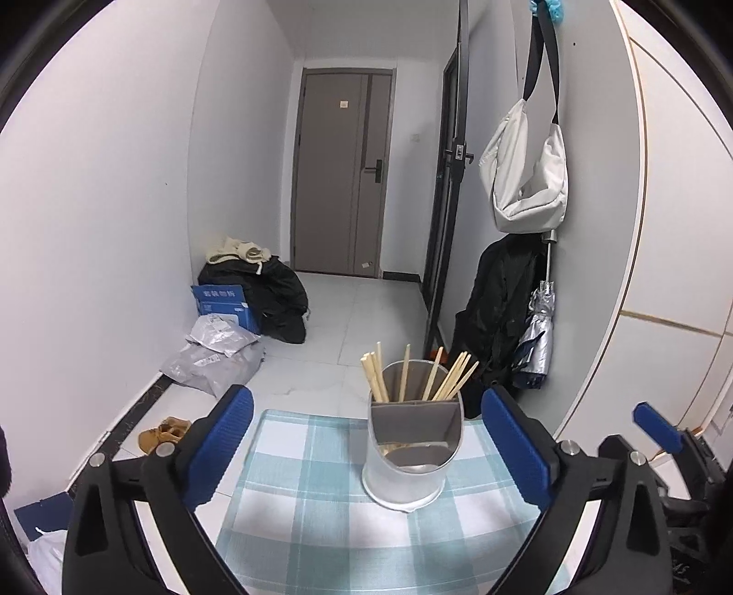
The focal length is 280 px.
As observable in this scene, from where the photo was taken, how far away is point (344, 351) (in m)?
1.430

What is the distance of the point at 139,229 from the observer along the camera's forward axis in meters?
0.761

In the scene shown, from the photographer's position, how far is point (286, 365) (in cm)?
126.9

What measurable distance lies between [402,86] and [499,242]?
2.206 metres

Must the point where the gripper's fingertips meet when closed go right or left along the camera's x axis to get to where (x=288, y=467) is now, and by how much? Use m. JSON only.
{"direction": "left", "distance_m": 0.112}

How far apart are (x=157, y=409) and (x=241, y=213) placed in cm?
127.1

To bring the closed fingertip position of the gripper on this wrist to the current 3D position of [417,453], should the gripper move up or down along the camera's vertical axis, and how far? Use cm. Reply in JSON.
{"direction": "down", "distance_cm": 12.1}

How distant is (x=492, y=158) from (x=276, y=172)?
2.070m

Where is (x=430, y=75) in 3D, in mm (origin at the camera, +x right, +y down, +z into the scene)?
(570, -2090, 1785)

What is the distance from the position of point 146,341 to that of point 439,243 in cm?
193.7

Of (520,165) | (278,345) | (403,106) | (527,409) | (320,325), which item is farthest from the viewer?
(403,106)

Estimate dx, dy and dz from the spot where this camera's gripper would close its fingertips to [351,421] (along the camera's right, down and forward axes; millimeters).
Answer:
(-25, 153, 330)

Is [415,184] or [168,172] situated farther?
[415,184]

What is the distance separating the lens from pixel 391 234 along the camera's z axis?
2452 mm

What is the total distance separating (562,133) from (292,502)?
2.759ft

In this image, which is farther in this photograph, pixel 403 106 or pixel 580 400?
pixel 403 106

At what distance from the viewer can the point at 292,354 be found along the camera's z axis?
1360 mm

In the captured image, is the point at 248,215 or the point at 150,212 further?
the point at 248,215

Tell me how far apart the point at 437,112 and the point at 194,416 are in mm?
2695

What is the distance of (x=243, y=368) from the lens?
107.2cm

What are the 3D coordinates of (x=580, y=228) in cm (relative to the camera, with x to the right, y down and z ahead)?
(41.7, -16.3, 41.5)

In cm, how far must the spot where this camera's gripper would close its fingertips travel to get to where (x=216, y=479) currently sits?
8.0

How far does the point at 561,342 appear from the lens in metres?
0.473

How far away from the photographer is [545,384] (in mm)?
507

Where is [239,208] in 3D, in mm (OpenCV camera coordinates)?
(-797, -653, 1564)

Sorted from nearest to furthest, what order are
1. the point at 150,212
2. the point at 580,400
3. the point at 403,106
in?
the point at 580,400 < the point at 150,212 < the point at 403,106

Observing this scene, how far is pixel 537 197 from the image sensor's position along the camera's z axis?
1.398 feet
